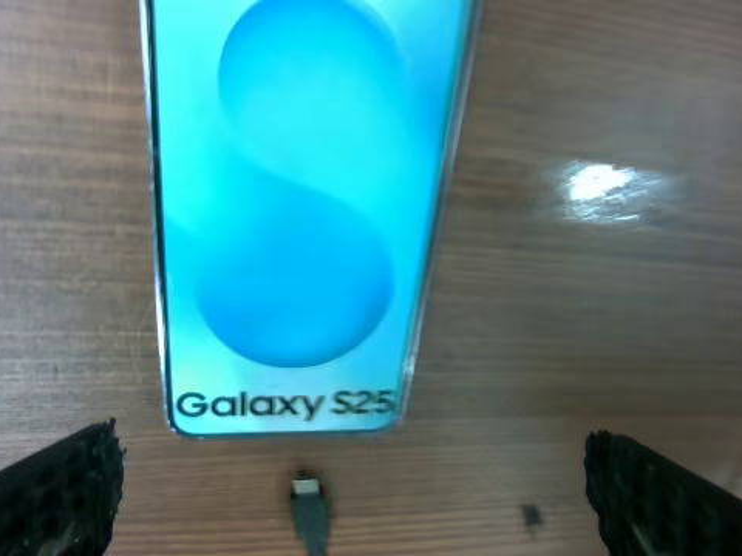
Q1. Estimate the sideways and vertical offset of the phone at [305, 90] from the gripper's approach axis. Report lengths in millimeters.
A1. left 13 / up 61

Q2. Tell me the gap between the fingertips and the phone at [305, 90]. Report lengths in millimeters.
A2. 78

